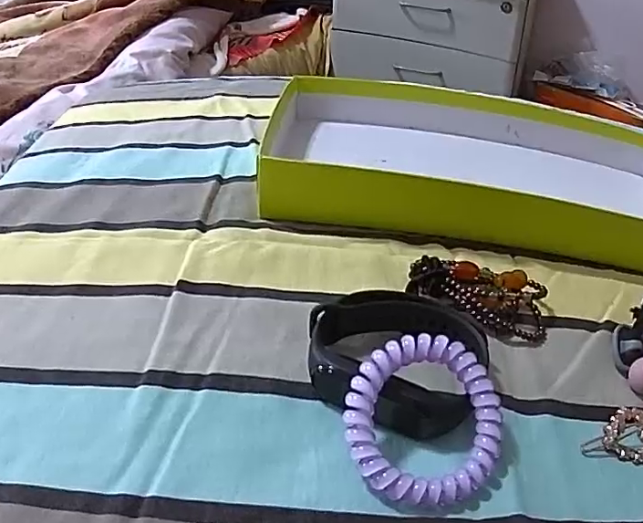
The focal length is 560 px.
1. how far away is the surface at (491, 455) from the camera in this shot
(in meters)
0.160 meters
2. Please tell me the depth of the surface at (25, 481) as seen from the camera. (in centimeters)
15.1 centimeters
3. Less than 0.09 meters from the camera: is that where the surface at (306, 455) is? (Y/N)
N
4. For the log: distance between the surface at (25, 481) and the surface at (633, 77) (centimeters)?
159.5 centimeters
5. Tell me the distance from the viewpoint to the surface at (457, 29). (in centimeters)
103.0 centimeters
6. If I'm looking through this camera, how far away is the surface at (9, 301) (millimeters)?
224 millimeters
